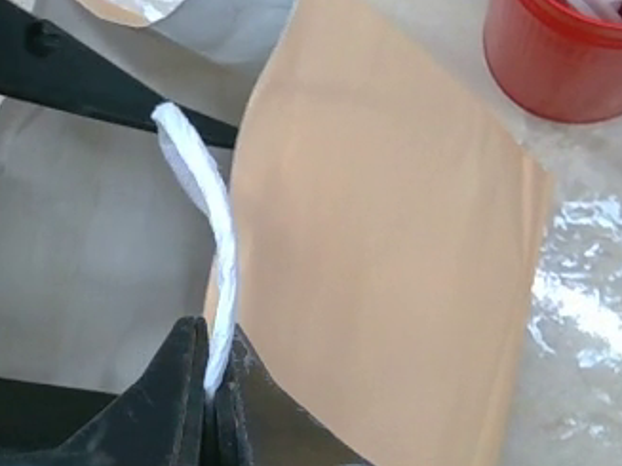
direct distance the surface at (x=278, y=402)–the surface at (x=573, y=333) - 37cm
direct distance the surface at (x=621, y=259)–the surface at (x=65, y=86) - 35cm
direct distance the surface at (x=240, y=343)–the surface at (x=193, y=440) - 4cm
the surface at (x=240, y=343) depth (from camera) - 12cm
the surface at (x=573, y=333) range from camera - 44cm
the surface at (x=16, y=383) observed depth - 22cm
